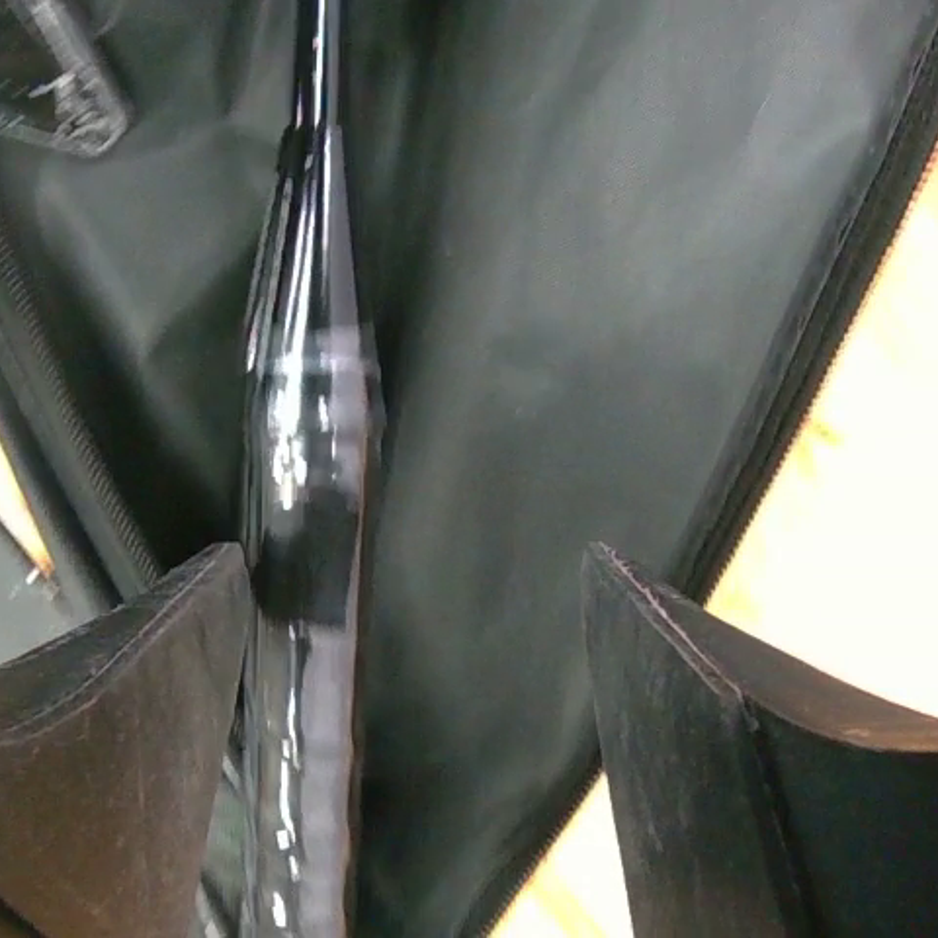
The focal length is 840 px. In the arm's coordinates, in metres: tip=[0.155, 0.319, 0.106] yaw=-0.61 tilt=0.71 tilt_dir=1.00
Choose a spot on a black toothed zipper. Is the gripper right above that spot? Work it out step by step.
Black toothed zipper: pixel (810, 342)
Spot straight below the gripper: (408, 476)
Gap right in the image ~ 0.109 m
Gap up in the image ~ 0.036 m
Image right, in the arm's axes = (cos(yaw), sin(yaw)) = (cos(-0.61), sin(-0.61)) = (0.820, -0.573)
Image up, in the arm's axes = (-sin(yaw), cos(yaw)) = (0.573, 0.820)
Move = gap right * image right + gap up * image up = 0.109 * (0.820, -0.573) + 0.036 * (0.573, 0.820) = (0.110, -0.033) m
Target = tip + move = (0.155, 0.319) + (0.110, -0.033) = (0.265, 0.286) m
Length of the move = sqrt(0.110**2 + (-0.033)**2) = 0.115 m
Lined up (within 0.02 m)? 0.115 >= 0.02, so no
